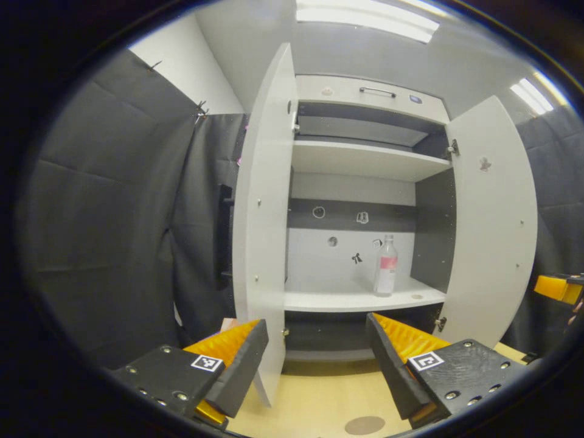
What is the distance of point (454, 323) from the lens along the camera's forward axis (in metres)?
0.307

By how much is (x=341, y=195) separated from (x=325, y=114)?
0.351 metres

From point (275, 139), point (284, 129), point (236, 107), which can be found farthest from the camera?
point (236, 107)

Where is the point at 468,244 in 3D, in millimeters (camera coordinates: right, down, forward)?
(450, 73, 344)

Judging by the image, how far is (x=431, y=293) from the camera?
45.2 cm

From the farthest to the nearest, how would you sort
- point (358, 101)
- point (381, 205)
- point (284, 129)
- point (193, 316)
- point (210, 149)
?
point (210, 149), point (193, 316), point (381, 205), point (358, 101), point (284, 129)

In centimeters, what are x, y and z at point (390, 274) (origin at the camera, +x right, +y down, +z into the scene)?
(28.5, 18.5, 49.3)

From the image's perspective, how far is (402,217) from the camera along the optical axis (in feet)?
2.319

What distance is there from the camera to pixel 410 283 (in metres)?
0.586

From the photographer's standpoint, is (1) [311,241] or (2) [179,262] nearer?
(1) [311,241]

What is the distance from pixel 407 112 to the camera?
1.466 ft

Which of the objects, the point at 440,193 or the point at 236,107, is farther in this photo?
the point at 236,107

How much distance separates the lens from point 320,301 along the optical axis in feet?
1.545

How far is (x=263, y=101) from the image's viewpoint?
202 millimetres

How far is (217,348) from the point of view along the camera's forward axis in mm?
92

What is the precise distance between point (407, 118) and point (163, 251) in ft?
4.045

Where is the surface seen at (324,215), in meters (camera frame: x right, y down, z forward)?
(0.123, -0.015, 0.729)

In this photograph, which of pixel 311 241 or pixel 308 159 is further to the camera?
pixel 311 241

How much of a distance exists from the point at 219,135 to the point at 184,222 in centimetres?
64.5

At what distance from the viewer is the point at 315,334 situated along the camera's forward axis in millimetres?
558

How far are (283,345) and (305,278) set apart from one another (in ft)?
1.097

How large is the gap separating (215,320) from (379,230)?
101.4 cm

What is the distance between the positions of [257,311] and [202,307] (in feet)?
3.038
